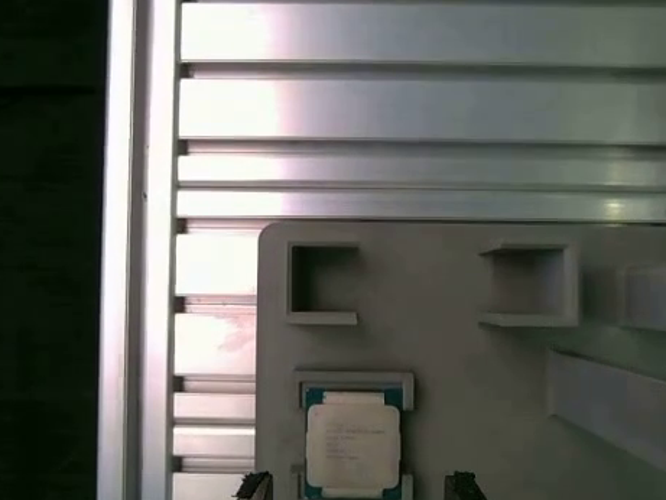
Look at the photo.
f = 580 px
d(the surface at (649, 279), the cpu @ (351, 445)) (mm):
153
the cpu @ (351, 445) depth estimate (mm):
259
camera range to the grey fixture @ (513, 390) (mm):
277
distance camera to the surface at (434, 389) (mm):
277
